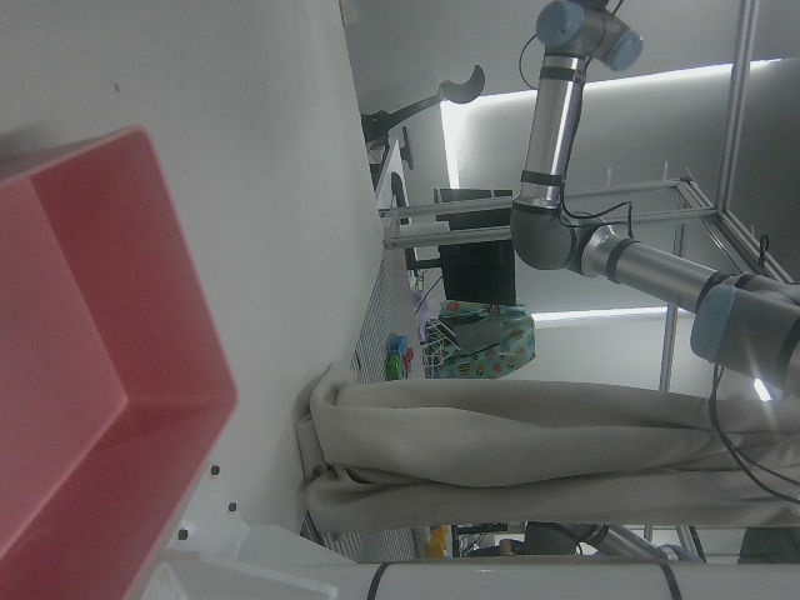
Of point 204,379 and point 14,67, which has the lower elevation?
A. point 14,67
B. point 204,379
A.

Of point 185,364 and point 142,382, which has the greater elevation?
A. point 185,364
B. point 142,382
A.

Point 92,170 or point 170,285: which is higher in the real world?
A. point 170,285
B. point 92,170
A.

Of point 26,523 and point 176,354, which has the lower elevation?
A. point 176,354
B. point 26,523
B.

